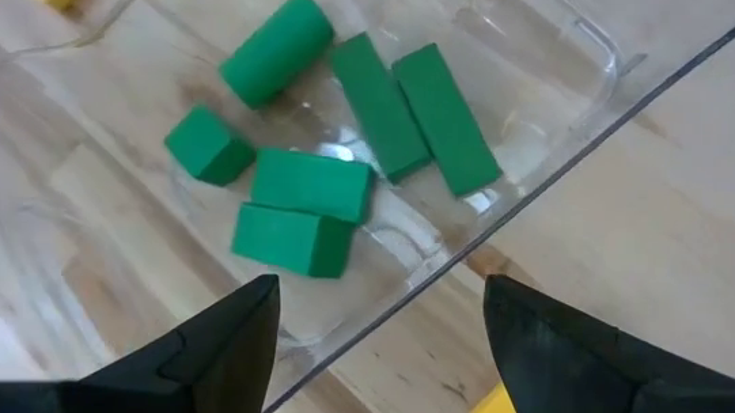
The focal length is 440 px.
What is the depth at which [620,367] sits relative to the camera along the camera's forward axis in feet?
0.210

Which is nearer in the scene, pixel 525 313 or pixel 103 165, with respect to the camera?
pixel 525 313

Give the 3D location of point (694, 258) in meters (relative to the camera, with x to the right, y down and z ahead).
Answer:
(0.149, 0.024, 0.205)

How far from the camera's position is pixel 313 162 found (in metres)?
0.225

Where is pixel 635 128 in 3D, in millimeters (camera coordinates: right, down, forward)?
(128, -37, 218)

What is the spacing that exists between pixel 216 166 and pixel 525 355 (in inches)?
7.34

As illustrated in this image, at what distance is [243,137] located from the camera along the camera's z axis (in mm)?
256

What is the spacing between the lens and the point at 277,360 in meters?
0.233

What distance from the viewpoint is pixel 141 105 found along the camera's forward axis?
273 mm

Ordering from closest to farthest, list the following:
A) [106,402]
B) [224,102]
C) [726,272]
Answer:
[106,402]
[726,272]
[224,102]

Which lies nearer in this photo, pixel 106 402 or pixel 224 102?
pixel 106 402

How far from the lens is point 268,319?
0.295ft

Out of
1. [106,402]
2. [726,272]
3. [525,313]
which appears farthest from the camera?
[726,272]

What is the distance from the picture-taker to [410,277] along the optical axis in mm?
227

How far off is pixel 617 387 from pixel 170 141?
0.224 meters

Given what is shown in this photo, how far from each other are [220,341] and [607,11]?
24.6 cm

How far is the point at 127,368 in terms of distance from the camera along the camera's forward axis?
58 millimetres

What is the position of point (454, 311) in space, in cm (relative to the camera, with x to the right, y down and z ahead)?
(4.3, 5.3, 22.0)

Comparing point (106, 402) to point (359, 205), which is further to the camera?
point (359, 205)

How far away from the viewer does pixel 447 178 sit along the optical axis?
0.702 feet

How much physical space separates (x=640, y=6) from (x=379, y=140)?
0.145 metres

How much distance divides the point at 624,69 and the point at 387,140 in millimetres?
121

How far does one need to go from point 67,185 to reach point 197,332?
26.7 cm
